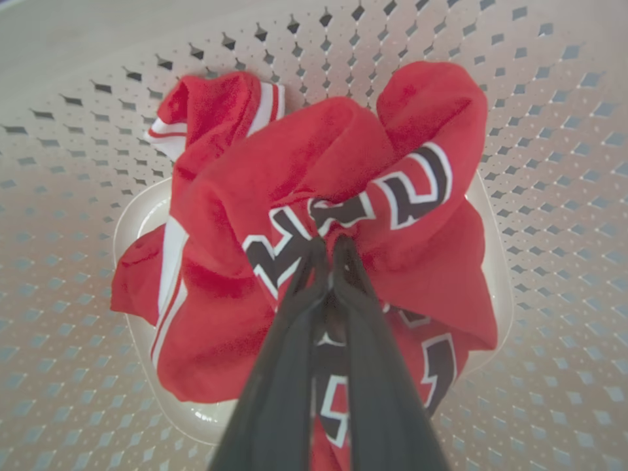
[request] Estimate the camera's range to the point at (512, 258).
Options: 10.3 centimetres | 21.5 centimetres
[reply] 21.5 centimetres
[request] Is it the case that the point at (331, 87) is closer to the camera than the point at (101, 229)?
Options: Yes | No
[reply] Yes
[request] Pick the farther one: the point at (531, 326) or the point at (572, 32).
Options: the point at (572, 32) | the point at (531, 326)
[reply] the point at (531, 326)
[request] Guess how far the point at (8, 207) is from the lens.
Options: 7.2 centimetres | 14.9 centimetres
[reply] 14.9 centimetres
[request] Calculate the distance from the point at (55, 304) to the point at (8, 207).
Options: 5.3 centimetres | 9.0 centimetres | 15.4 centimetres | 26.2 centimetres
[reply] 5.3 centimetres
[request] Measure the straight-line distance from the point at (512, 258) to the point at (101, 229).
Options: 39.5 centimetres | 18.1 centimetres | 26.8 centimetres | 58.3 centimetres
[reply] 26.8 centimetres
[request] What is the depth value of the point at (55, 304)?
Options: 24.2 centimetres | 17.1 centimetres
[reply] 17.1 centimetres
